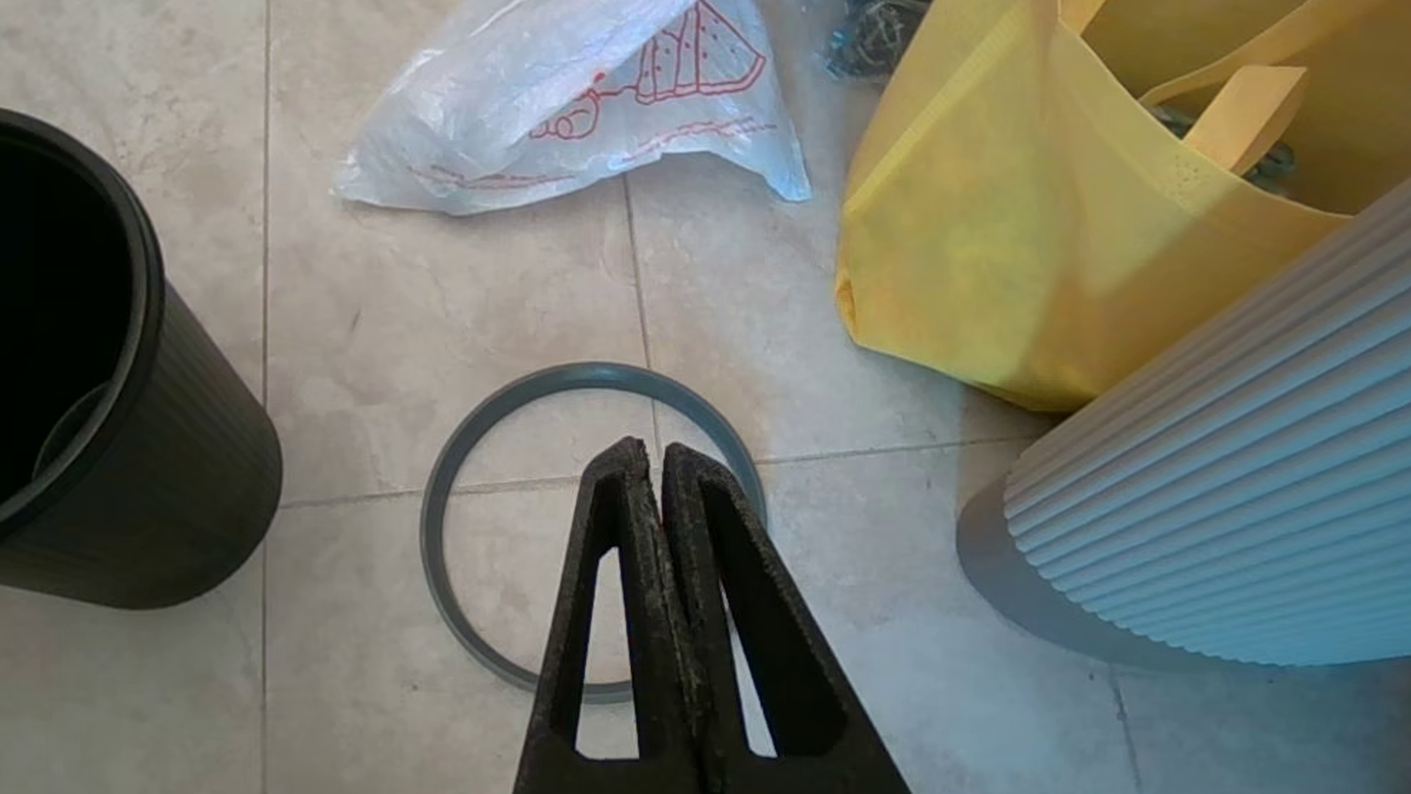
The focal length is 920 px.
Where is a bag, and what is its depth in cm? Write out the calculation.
Position in the image: (565, 86)
Opposite edges: (375, 106), (780, 89)
Size in the image = √((780 − 375)² + (106 − 89)²) = 405 px
Real size ≈ 31.5 cm
Distance = focal length × real size / size in the image = 920 × 31.5 / 405 = 71.6 cm
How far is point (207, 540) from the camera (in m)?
0.60
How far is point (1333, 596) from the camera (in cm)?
41.9
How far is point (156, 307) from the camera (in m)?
0.46
